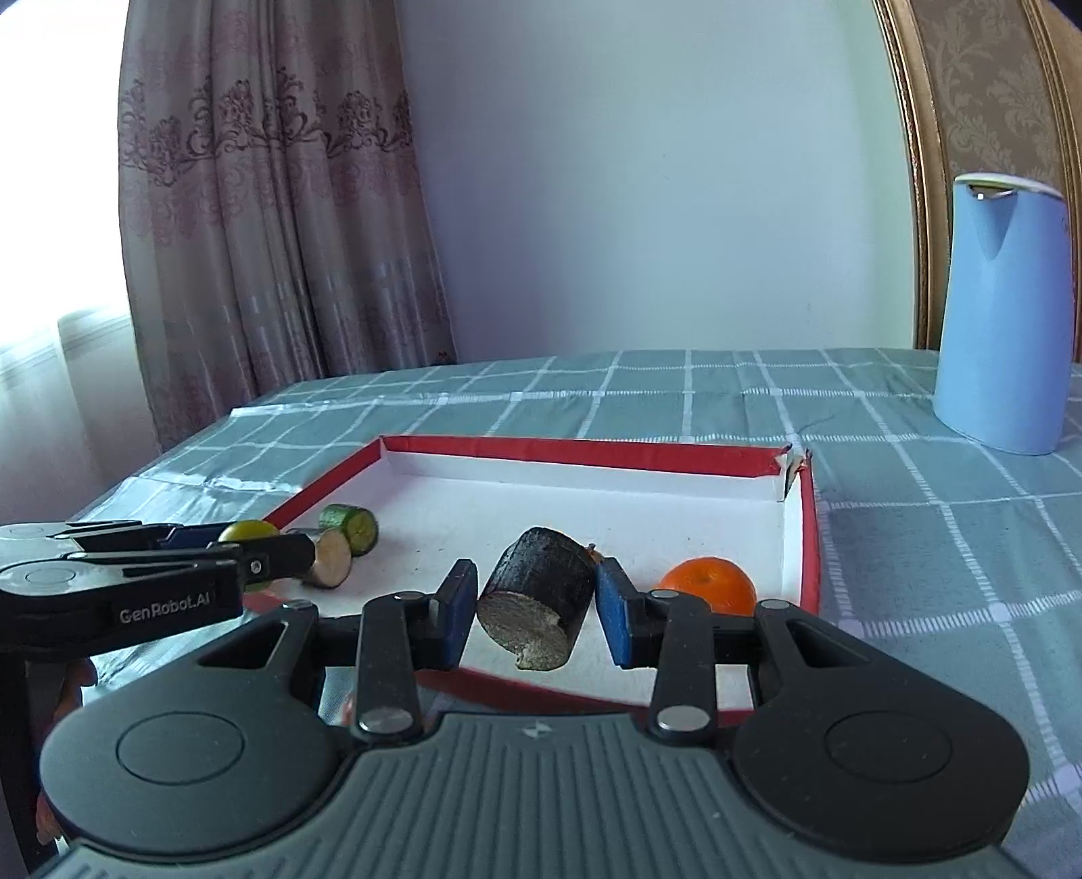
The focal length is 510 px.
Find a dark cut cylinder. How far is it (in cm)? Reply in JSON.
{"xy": [538, 609], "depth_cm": 12.7}
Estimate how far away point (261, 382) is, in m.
0.974
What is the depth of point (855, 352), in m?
0.552
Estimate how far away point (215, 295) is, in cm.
86.4
